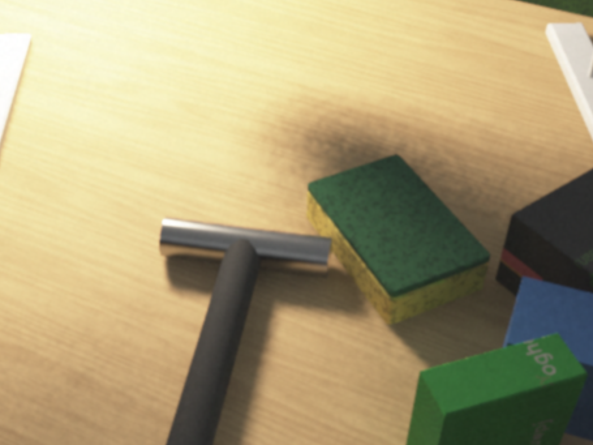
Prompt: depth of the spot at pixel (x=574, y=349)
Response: 18.7 inches

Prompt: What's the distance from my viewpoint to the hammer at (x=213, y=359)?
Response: 20.1 inches

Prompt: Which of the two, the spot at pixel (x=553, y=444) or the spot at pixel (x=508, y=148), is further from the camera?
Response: the spot at pixel (x=508, y=148)

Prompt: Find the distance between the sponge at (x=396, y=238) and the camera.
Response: 22.6 inches

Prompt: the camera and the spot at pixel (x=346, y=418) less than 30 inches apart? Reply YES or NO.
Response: YES

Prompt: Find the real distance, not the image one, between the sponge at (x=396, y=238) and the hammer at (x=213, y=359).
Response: 5.7 inches

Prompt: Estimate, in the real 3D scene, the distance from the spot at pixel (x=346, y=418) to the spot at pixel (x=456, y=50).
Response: 15.4 inches

